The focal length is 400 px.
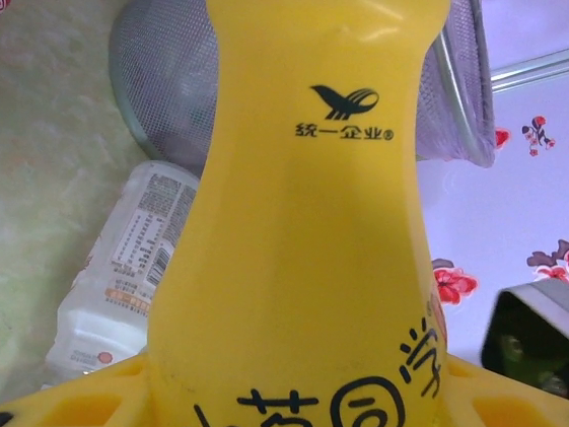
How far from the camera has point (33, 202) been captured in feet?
0.958

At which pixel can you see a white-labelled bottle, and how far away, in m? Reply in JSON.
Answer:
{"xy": [125, 276], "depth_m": 0.279}

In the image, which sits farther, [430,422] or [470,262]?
[470,262]

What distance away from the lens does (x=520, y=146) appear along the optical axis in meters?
0.713

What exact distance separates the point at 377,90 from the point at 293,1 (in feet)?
0.068

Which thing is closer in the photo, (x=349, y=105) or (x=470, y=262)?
(x=349, y=105)

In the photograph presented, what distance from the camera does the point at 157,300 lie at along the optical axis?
0.237ft

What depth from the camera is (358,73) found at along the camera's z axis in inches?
2.72

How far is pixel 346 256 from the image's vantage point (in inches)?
2.62

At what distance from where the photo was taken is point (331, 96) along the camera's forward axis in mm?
68

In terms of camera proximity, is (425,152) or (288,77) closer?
(288,77)

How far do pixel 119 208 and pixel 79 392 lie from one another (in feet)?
0.864

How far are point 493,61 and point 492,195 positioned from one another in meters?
0.235

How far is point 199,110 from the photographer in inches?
12.58

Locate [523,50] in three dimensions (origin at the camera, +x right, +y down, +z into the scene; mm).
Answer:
(403, -275, 669)

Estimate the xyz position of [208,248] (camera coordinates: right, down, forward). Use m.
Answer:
(-0.013, 0.006, 0.068)

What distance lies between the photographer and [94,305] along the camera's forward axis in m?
0.263
